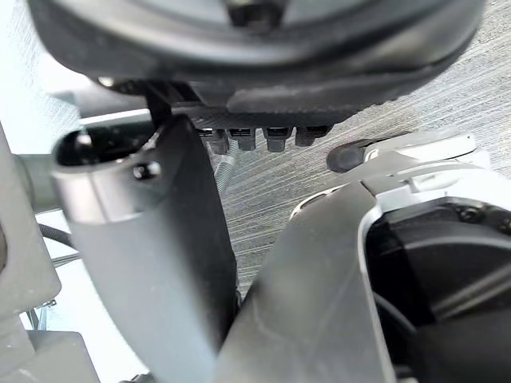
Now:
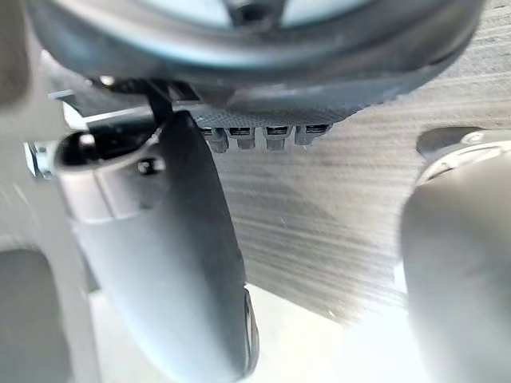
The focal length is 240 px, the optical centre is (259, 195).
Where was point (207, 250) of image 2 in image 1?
on the gripper
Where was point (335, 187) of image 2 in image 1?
hidden
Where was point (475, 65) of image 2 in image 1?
hidden
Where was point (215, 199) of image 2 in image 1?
on the gripper
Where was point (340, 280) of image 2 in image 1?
hidden
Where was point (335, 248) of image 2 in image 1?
hidden
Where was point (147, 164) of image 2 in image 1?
on the gripper
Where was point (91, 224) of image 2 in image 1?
on the gripper
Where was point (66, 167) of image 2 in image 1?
on the gripper
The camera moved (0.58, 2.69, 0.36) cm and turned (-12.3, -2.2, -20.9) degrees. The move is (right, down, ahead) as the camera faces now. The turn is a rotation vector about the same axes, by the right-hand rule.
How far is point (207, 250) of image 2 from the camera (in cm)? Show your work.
In image 1: it moves with the camera, so can't triangulate
Depth ≈ 6.1 cm
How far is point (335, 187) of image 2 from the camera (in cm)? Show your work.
In image 1: hidden, so can't triangulate
Depth ≈ 61.7 cm
